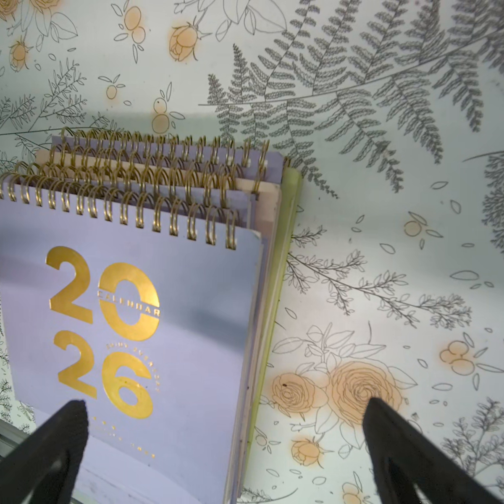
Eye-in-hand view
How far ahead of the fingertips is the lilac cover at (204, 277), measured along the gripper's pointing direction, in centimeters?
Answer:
3.6
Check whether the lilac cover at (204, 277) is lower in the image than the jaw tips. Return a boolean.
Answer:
False
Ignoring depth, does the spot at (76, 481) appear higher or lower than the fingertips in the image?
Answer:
Lower
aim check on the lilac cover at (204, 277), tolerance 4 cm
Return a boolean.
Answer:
True
